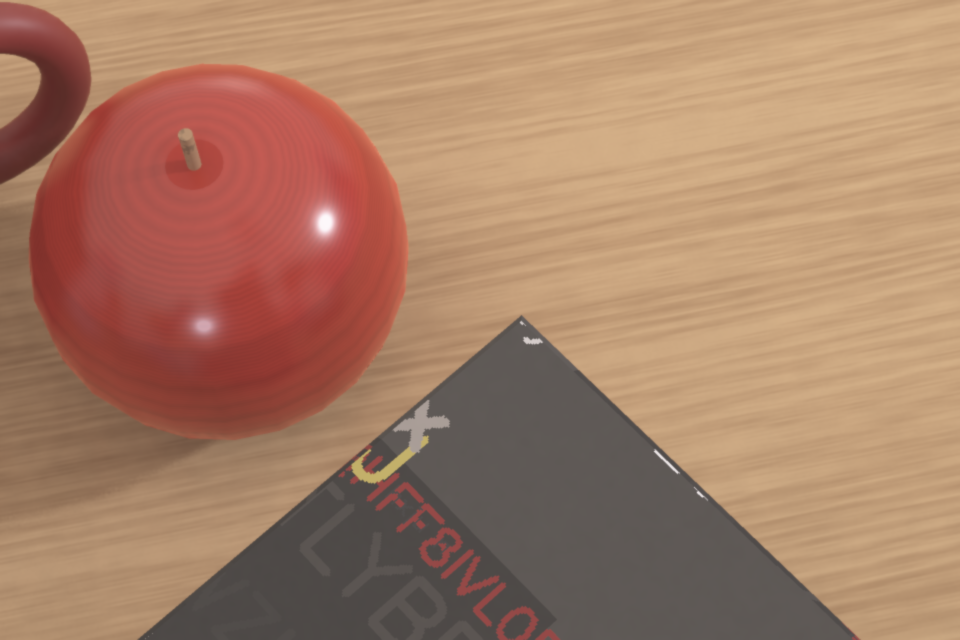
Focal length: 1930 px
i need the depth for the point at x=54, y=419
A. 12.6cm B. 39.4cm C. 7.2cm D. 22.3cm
B
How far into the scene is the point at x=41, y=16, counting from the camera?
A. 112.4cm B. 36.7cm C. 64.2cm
B
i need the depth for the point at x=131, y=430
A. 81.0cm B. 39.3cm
B
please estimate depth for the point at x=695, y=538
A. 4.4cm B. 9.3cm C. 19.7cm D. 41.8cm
C
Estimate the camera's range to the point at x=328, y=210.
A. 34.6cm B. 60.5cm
A
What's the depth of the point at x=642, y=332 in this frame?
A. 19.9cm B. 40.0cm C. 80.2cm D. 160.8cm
B
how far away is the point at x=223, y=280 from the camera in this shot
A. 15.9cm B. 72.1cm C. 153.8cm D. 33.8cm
D
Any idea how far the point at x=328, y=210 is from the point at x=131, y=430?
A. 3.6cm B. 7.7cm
B
